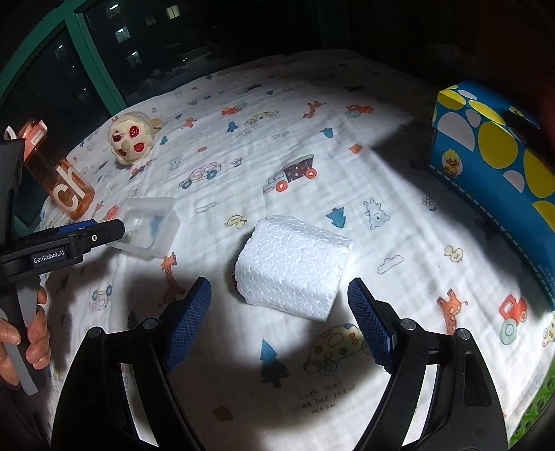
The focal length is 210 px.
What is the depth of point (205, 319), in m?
0.137
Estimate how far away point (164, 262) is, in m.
0.172
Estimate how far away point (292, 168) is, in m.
0.201
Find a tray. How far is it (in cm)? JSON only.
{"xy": [149, 226], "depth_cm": 20.1}
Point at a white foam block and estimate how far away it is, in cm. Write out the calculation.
Location: (291, 263)
Opposite edges: (241, 250), (339, 284)
Size in pixels = √((339 − 241)² + (284 − 250)²) = 104 px
Physical size ≈ 6.2 cm
Distance = focal length × physical size ÷ size in pixels = 210 × 6.2 ÷ 104 = 12.5 cm
